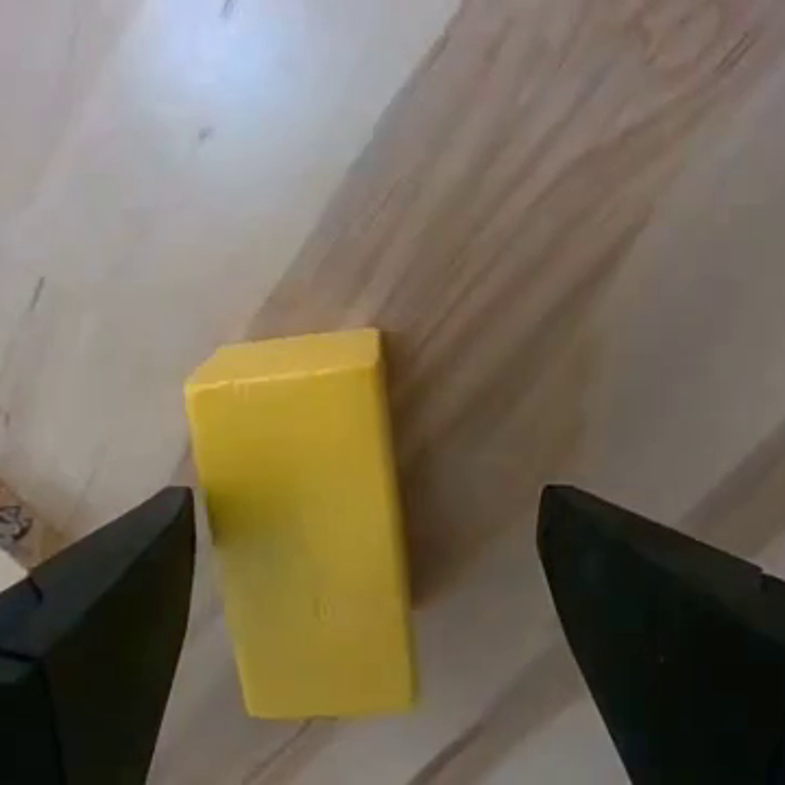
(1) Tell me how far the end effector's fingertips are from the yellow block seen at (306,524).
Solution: Approximately 9mm.
